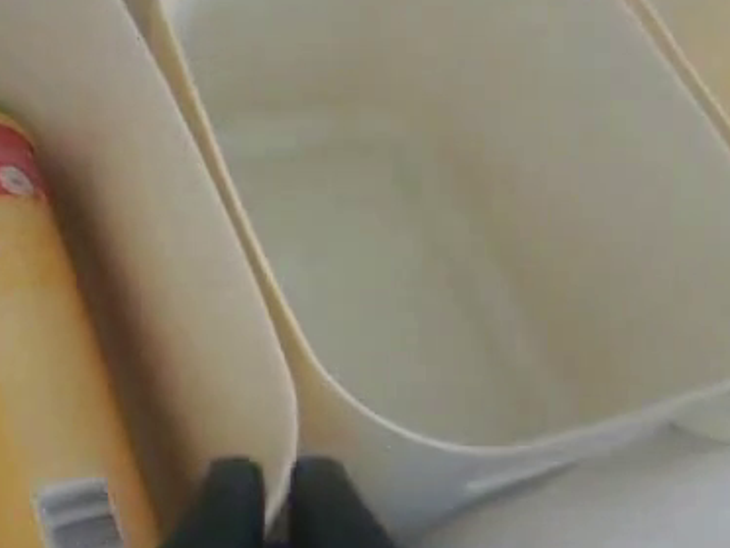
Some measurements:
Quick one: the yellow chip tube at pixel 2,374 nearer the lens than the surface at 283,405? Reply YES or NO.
NO
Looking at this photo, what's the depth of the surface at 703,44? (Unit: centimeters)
about 52.3 centimeters
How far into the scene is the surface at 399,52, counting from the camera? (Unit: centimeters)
about 47.3 centimeters
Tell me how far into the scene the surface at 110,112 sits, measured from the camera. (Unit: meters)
about 0.325 meters
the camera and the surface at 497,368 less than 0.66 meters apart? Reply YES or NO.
YES
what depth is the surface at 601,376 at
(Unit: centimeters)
about 41.1 centimeters
